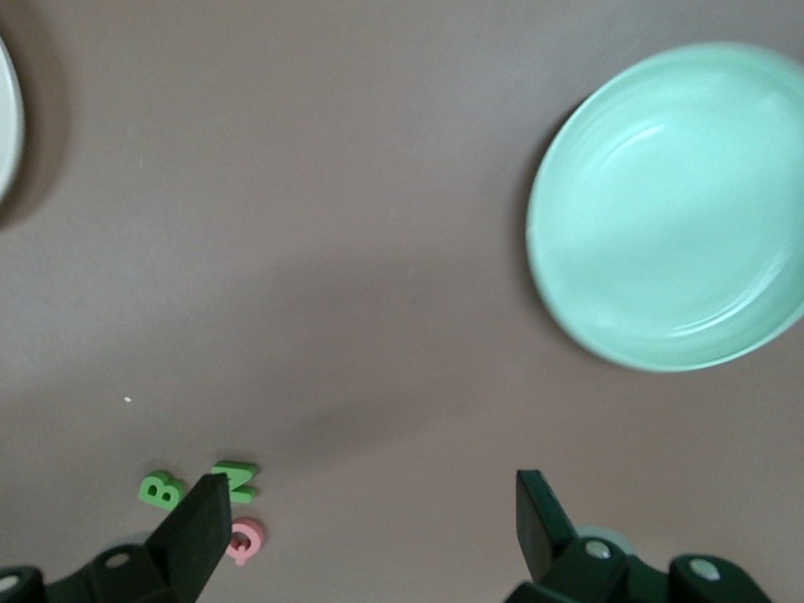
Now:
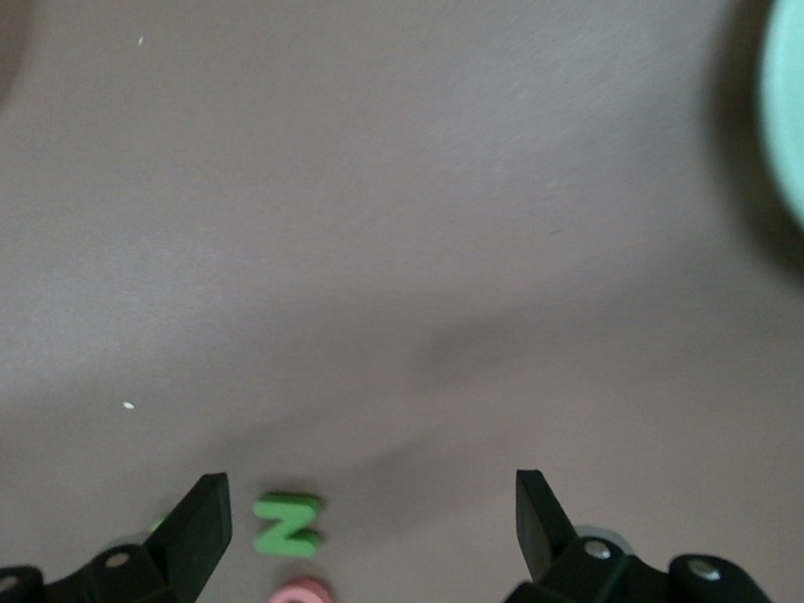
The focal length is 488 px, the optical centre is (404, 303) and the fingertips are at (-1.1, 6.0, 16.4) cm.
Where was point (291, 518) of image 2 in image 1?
[236, 477]
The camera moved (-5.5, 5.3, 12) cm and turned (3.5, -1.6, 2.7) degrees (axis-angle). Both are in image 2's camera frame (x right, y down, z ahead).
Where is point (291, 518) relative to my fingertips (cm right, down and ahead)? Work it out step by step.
Same point in image 1: (236, 477)
Lens distortion: small
Without the rotation = (236, 477) rotated by (-3.5, 1.6, -2.7) degrees = (256, 517)
Parallax in x = 256 − 291 = -35 px
Pixels from centre = 256 − 404 = -148 px
Depth = (focal length × move right − pixels from centre × move ahead) / parallax = (488 × (-5.5) − (-148) × 12) / (-35) = (-2684 − (-1776)) / (-35) = -908 / (-35) = 25.9 cm
Right of the camera = (x − centre x) × depth / focal length = (291 − 404) × 25.9 / 488 = -6.0 cm
Down from the camera = (y − centre y) × depth / focal length = (518 − 303) × 25.9 / 488 = 11.4 cm
Offset = (right, down, depth) − fingertips = (-6.0, 11.4, 25.9) − (-1.1, 6.0, 16.4) = (-4.9, 5.4, 9.5) cm
Between the fingers? no
